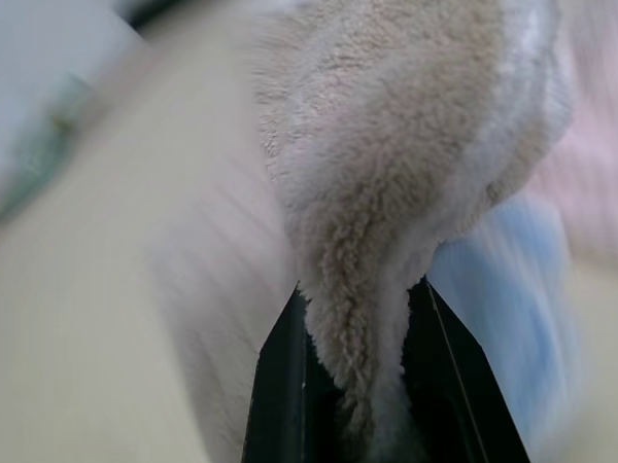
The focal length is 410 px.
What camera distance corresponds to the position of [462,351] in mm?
64

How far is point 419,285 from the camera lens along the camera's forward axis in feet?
0.220

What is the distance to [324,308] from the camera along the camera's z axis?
0.065 m

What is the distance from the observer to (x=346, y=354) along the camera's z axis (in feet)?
0.201

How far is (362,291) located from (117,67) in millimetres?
964

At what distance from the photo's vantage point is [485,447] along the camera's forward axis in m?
0.056

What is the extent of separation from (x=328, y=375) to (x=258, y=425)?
0.039ft

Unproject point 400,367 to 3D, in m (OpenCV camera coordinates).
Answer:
(0.014, 0.021, 0.062)

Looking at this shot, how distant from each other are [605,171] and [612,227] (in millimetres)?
18

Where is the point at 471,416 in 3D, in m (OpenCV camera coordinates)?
(0.023, 0.027, 0.058)

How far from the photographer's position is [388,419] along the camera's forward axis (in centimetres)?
6.1

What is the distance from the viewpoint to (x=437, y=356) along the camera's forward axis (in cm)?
6.2

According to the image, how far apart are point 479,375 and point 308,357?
0.087 feet

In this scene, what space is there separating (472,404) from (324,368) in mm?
22

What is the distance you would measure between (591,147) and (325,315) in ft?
0.349

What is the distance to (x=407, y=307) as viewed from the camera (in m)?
0.067

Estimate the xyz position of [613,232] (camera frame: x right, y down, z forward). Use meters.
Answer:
(0.094, 0.000, 0.123)

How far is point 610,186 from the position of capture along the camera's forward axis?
120 mm
